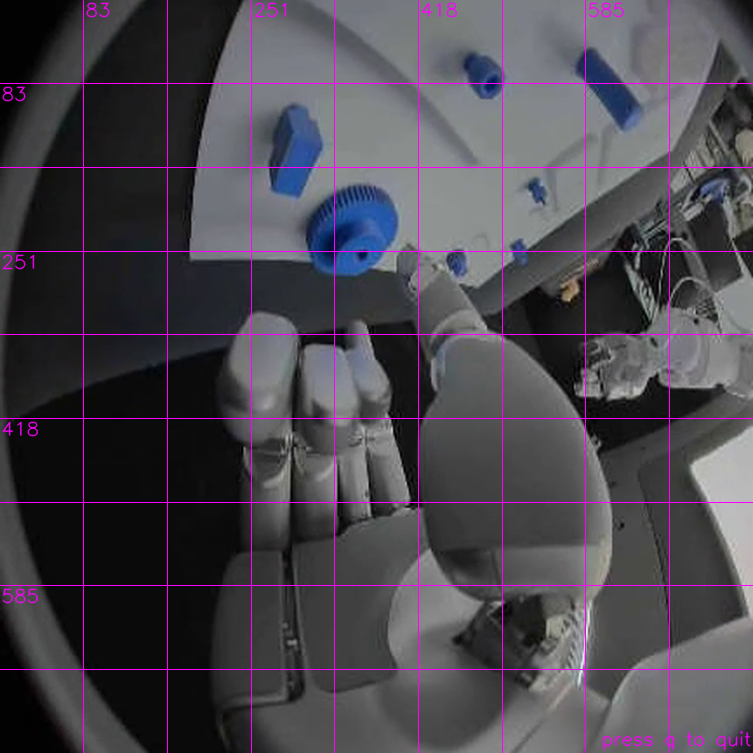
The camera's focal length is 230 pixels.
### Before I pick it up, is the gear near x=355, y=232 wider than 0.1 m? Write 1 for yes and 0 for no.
0

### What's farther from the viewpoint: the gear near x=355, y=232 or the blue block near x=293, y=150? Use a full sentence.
Of the pair the gear near x=355, y=232 and the blue block near x=293, y=150, the one farther out is the gear.

